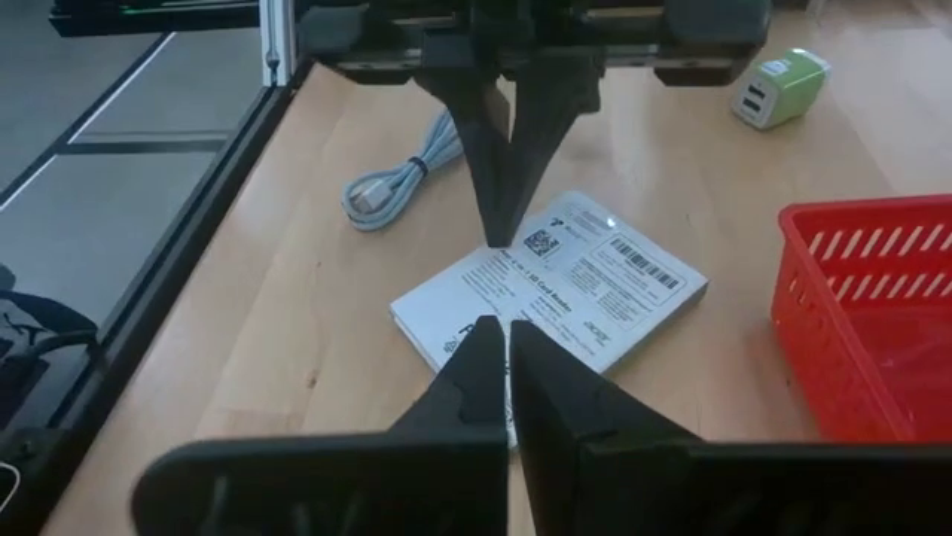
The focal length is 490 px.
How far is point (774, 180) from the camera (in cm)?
26.8
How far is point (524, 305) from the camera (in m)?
0.213
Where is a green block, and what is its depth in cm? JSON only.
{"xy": [777, 87], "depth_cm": 27.3}
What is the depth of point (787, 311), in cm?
19.0
